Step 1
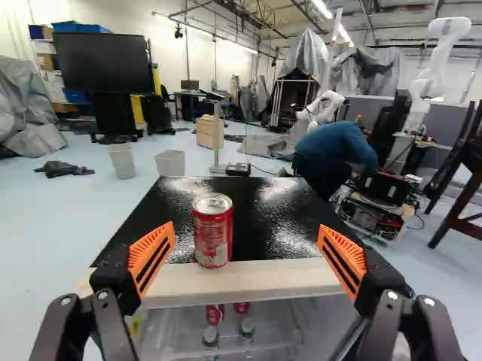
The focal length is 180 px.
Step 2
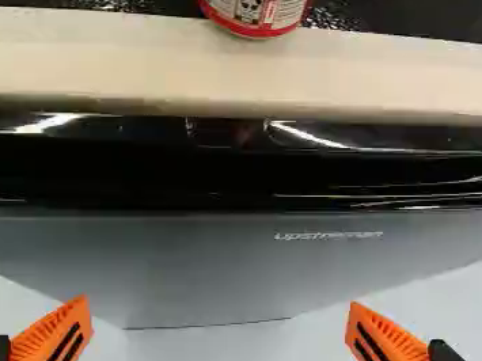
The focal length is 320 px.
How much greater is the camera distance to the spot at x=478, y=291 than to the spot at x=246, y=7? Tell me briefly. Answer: Around 0.87 m, I think.
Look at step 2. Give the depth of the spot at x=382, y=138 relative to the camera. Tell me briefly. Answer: About 0.17 m from the camera.
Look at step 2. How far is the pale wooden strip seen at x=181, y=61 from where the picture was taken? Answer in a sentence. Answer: That's 0.17 m.
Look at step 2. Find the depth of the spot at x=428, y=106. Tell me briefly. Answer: Estimated at 0.18 m.
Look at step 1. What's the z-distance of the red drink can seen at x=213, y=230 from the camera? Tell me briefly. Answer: Somewhere near 0.26 m.
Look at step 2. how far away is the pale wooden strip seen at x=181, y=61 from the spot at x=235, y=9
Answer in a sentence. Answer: I'd say 0.03 m.
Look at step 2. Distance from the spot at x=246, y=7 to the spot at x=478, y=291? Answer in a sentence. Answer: I get 1.24 m.
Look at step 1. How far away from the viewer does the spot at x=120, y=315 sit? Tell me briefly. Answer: 0.09 m or so.
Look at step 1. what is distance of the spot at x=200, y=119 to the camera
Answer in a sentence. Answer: The camera is 3.45 m from the spot at x=200, y=119.
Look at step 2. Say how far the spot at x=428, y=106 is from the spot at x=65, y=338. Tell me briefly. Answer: Somewhere around 0.21 m.
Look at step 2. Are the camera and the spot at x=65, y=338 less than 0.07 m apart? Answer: no
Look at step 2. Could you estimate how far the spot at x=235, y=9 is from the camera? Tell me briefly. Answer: About 0.17 m.
